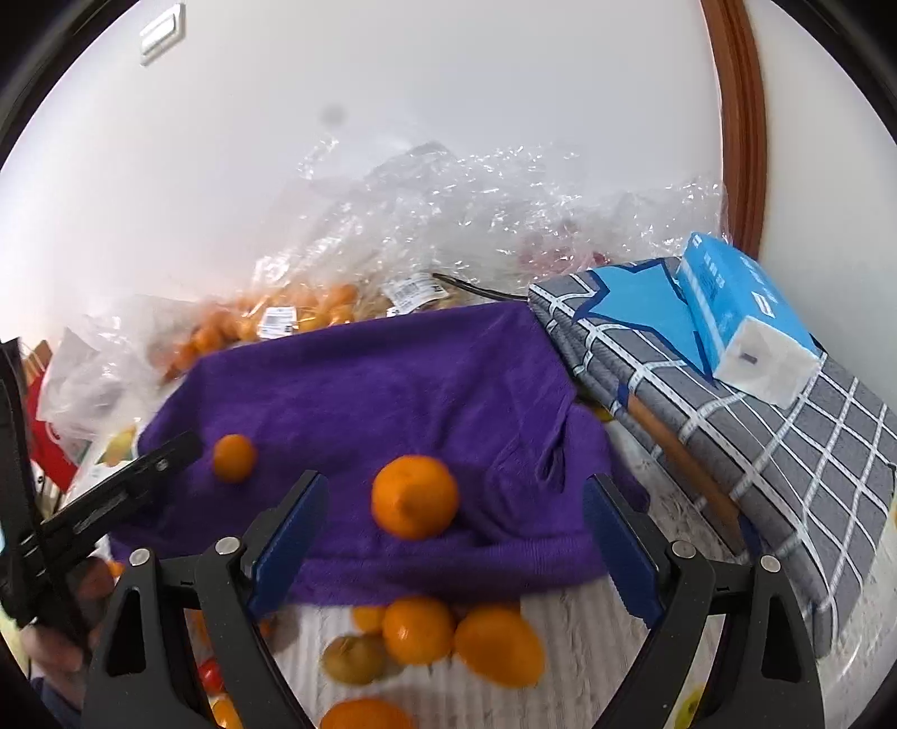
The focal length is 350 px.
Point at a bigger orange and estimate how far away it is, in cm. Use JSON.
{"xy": [414, 496], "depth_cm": 14.9}
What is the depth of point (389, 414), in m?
0.238
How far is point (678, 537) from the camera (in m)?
0.142
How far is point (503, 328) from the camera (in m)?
0.263
